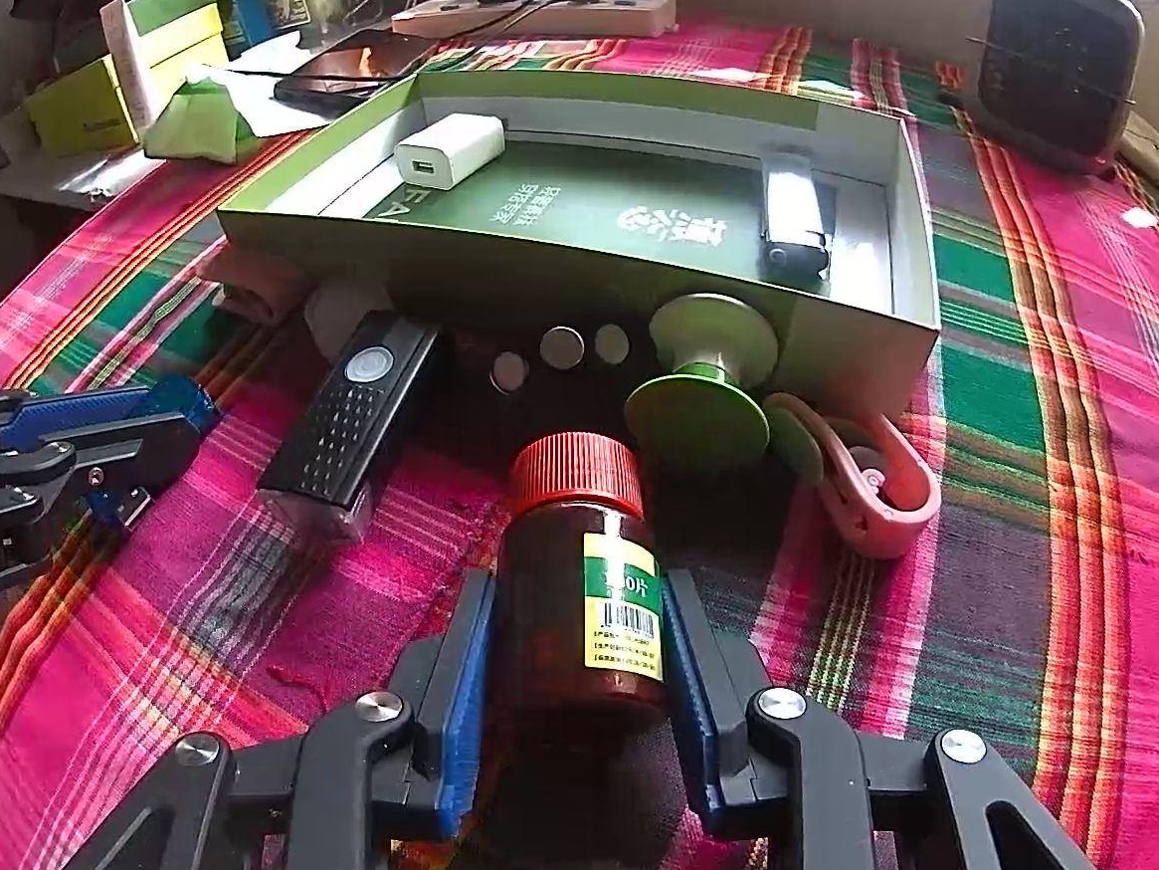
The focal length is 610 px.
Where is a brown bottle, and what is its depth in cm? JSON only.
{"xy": [577, 627], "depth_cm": 9.5}
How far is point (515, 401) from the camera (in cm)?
15.6
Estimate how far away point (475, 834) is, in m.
0.10
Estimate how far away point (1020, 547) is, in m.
0.13
